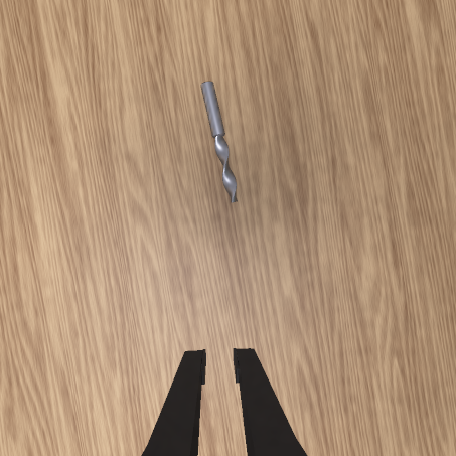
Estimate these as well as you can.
You point straight at the spot at pixel column 7, row 54 after moving 0.13 meters left and 0.15 meters up.
Measured at the fingertips, my distance to the drill bit @ column 218, row 136 is 0.13 meters.
